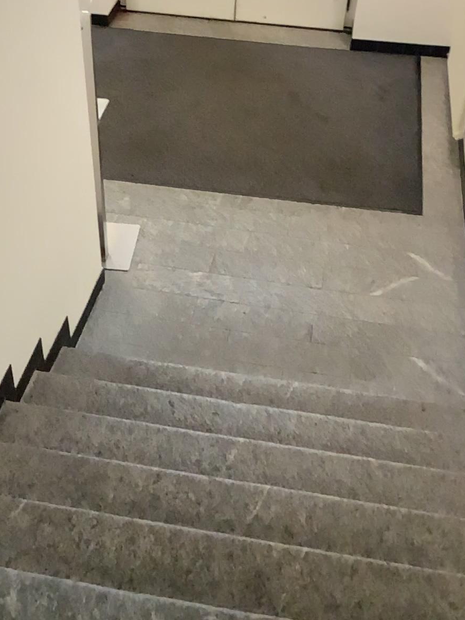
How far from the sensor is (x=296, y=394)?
3.65 meters

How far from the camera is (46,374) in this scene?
138 inches

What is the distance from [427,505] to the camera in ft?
9.19

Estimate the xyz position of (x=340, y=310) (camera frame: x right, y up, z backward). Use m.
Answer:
(0.55, 0.00, -4.30)

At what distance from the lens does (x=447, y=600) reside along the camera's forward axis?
2.28 meters

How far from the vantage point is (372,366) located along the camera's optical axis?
3951 millimetres

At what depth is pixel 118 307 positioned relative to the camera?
4.22 m

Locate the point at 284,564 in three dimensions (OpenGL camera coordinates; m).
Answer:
(0.14, -0.71, -2.37)

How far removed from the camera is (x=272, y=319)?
4.23 m

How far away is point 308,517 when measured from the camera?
2.65 metres

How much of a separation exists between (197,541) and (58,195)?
1.66 meters

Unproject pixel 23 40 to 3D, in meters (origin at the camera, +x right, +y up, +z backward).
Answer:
(-0.72, 0.93, -2.85)

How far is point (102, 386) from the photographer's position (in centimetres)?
346
